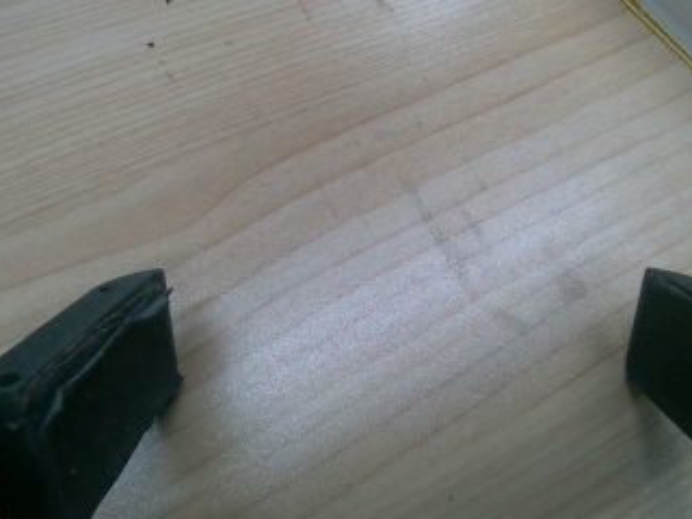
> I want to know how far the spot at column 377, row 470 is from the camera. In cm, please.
9.2cm
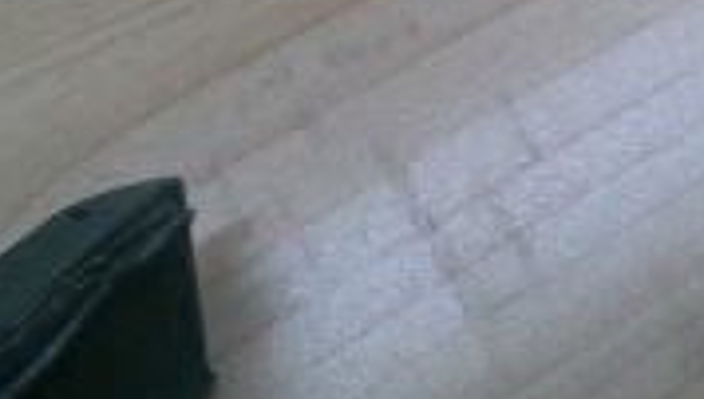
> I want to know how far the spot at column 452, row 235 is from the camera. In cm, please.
10.5cm
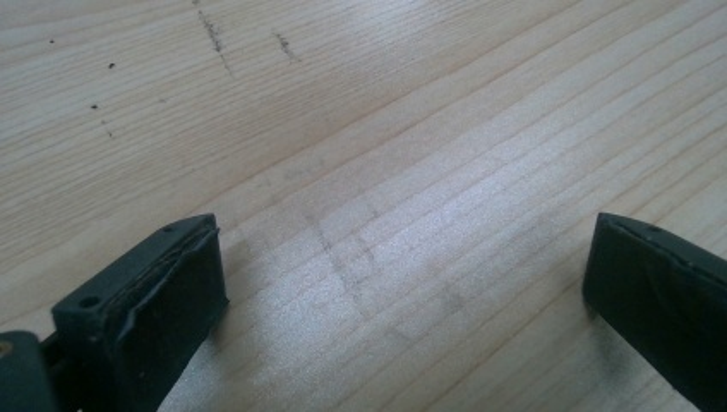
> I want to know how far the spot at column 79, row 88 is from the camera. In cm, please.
12.4cm
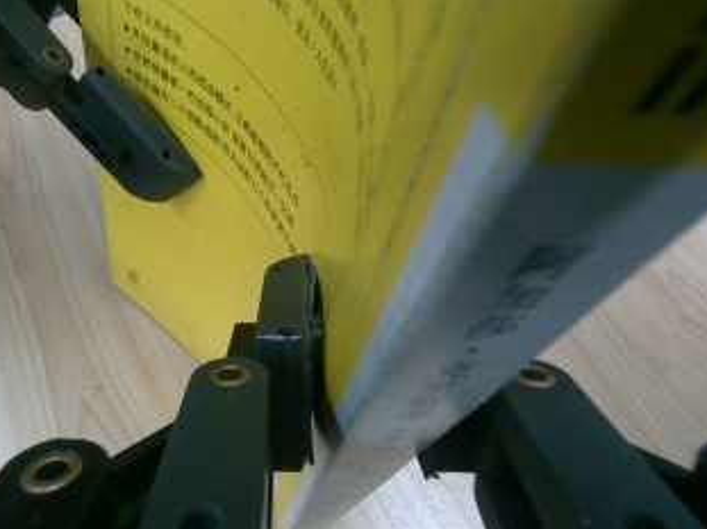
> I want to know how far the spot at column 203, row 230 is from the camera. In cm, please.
17.1cm
